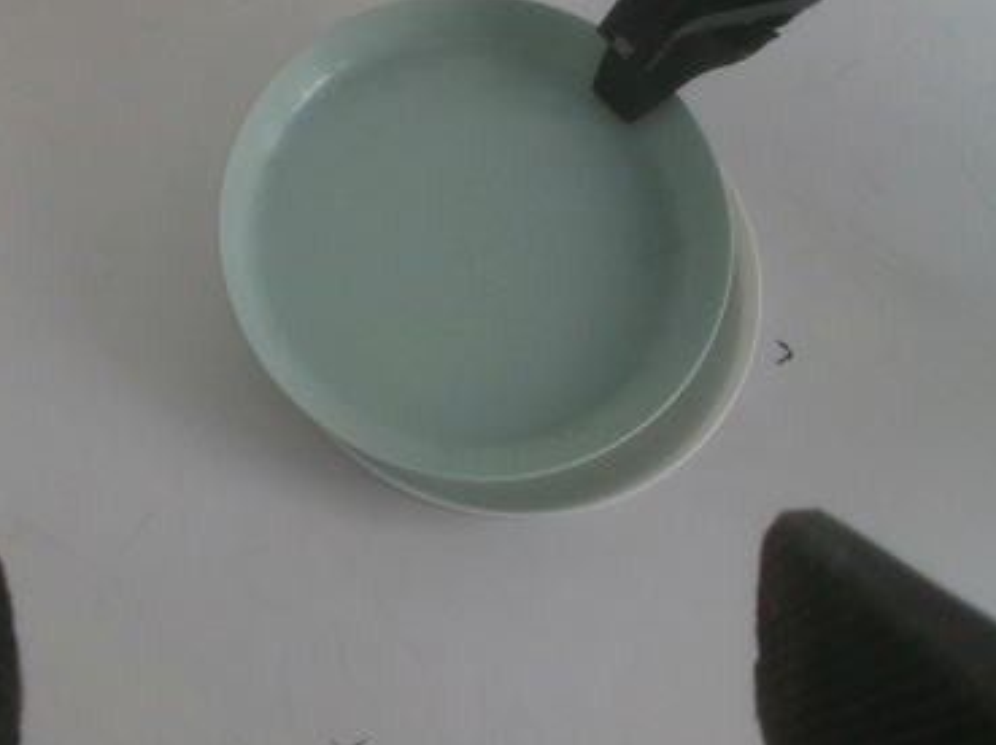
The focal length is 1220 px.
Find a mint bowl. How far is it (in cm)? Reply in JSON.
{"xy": [454, 228], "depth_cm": 43.8}
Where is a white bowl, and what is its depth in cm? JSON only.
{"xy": [727, 363], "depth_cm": 43.4}
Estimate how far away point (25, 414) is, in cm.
45.5
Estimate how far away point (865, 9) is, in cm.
52.8
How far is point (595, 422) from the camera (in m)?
0.43
